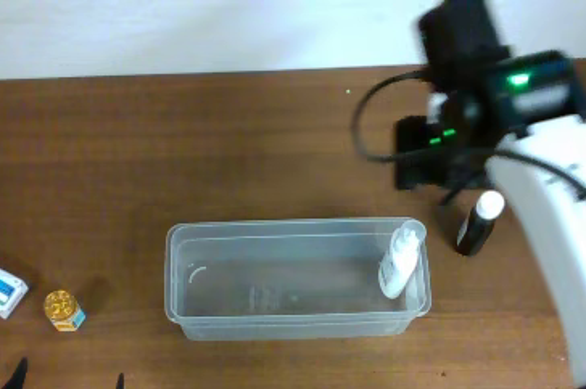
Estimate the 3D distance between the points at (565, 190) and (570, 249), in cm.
4.1
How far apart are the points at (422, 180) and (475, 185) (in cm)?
5.2
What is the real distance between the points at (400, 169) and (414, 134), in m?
0.041
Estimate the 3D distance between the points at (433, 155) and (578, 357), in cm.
26.3
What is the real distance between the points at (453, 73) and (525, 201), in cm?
14.0
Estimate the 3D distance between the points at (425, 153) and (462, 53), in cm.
13.6
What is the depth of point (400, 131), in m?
0.722
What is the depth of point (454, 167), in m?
0.659
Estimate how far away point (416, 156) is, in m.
0.700
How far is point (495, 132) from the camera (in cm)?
52.5
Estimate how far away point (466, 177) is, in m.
0.695
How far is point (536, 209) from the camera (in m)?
0.511
